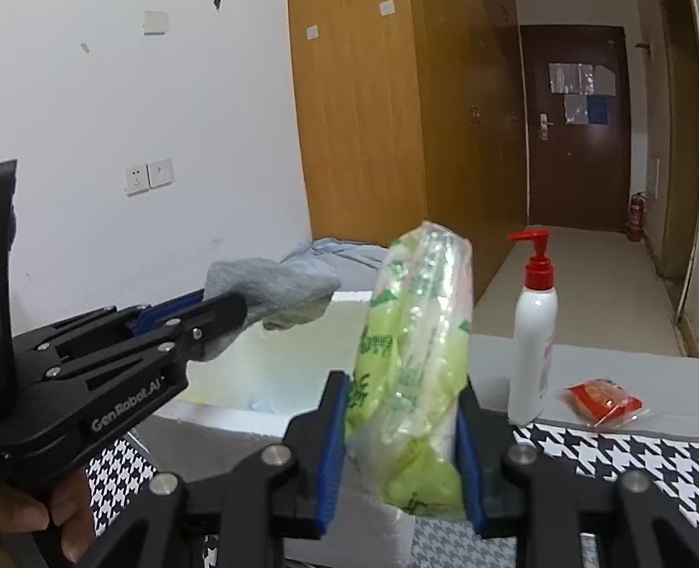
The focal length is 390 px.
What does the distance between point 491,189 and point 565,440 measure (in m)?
2.16

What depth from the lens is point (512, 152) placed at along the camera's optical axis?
272.4cm

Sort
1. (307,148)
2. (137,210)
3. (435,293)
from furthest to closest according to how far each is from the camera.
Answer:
(307,148) → (137,210) → (435,293)

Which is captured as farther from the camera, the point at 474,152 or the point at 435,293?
the point at 474,152

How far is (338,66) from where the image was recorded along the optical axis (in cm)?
138.9

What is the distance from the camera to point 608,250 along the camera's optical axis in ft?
8.74

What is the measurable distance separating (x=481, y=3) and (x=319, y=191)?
5.406ft

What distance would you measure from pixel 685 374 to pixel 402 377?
483mm

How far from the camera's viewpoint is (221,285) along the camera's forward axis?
0.671ft

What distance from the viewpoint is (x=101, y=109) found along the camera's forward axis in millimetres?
891

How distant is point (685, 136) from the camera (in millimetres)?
1616

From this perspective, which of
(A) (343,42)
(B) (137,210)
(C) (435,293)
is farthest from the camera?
(A) (343,42)

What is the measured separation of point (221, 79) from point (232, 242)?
2.045 feet

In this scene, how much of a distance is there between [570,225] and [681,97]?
1899 millimetres

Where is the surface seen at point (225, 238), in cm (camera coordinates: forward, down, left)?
(138.8, -16.9, 47.2)

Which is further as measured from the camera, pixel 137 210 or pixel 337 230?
pixel 337 230

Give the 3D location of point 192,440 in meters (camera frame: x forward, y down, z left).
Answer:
(0.200, 0.091, 0.095)

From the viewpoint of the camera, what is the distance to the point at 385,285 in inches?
4.62

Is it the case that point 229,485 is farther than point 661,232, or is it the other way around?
point 661,232

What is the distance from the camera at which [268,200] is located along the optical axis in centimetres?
153.9

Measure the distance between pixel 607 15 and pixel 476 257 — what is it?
2.85 meters

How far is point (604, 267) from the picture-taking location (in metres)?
2.40

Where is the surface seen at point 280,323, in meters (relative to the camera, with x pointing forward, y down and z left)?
(0.225, 0.023, 0.042)
